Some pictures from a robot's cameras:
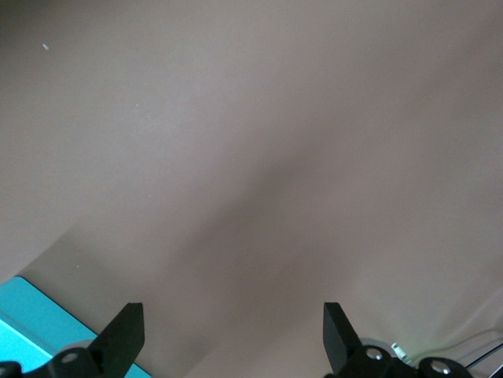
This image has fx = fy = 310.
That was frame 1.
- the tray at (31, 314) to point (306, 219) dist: 46.2cm.
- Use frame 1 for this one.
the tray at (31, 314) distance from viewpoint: 44.5cm.
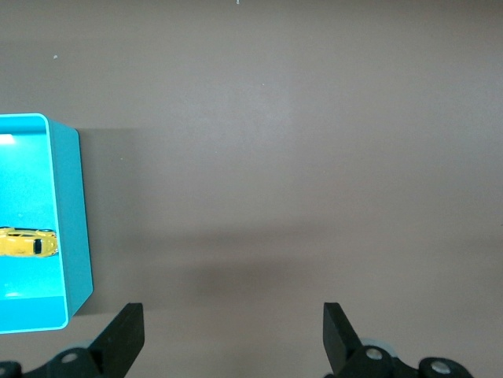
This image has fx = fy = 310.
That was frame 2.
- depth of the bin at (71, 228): 48.4cm.
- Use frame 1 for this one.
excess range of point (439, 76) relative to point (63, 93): 10.3cm.
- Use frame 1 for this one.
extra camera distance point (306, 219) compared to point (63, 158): 9.2cm.
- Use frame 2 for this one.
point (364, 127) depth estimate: 55.9cm.
